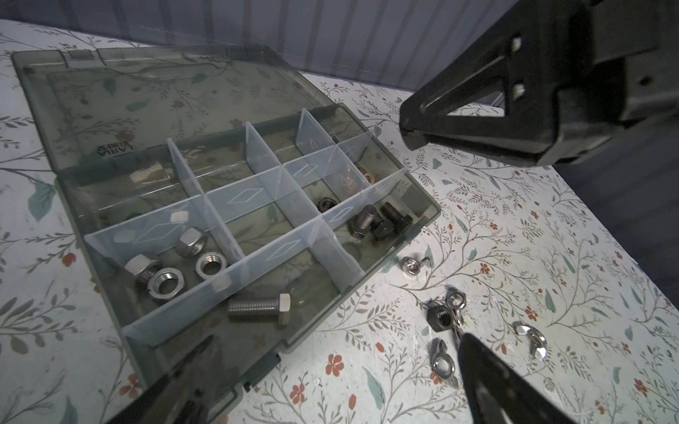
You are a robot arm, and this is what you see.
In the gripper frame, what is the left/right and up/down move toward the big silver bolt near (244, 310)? left: 7.6 cm / down: 6.4 cm
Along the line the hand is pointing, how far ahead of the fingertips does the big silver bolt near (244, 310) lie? 7.5 cm
